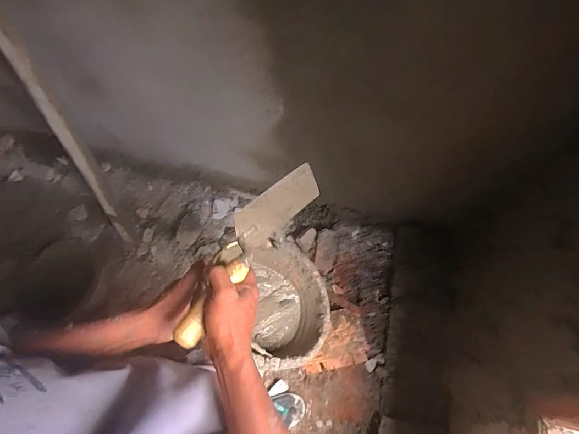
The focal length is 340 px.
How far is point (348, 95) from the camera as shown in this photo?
872 millimetres

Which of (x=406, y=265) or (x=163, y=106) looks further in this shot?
(x=406, y=265)

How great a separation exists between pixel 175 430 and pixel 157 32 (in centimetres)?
80.3

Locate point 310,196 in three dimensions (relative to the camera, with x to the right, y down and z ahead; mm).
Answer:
(33, -30, 516)

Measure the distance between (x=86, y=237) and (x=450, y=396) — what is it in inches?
52.09

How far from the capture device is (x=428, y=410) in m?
1.034

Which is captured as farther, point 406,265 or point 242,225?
point 406,265

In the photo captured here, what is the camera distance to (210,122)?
1.024 metres

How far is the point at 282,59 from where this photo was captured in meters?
0.760

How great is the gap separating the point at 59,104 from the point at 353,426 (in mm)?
1391

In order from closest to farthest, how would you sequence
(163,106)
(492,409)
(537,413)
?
(537,413) < (492,409) < (163,106)

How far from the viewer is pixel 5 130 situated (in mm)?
1281

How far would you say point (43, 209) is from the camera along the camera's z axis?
1.307 m

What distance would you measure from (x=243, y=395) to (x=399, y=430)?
911mm

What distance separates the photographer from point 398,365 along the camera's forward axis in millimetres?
1114

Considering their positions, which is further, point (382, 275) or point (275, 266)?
point (382, 275)

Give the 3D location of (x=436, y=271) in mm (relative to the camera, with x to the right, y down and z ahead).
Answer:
(491, 182, 1135)

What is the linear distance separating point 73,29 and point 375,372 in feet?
4.257

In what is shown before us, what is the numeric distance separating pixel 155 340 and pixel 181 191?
914 mm

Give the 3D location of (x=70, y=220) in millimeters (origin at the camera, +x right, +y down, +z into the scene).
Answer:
(-842, 14, 1315)

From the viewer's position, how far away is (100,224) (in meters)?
1.288

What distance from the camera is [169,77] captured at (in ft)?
2.949

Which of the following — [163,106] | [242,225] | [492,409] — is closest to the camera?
[242,225]
